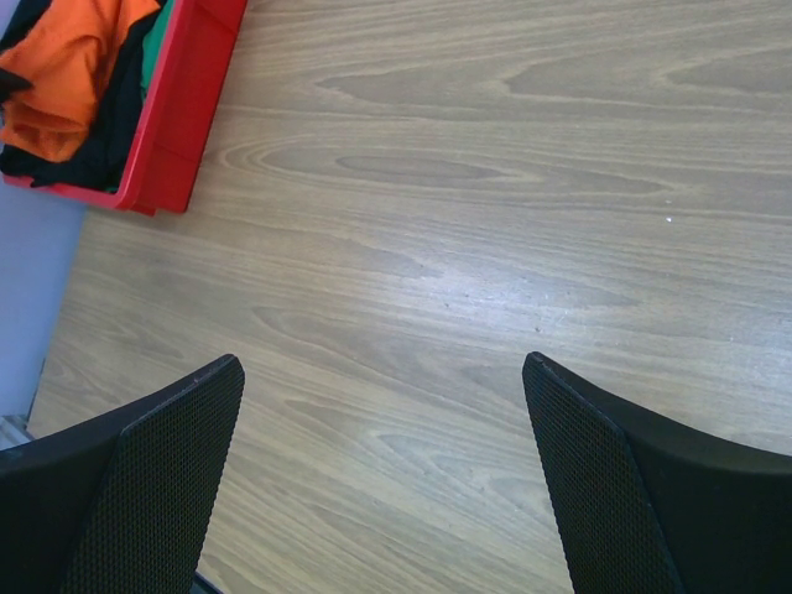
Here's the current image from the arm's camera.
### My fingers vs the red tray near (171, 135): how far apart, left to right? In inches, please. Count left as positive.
+9

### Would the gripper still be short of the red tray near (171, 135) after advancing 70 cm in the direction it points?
No.

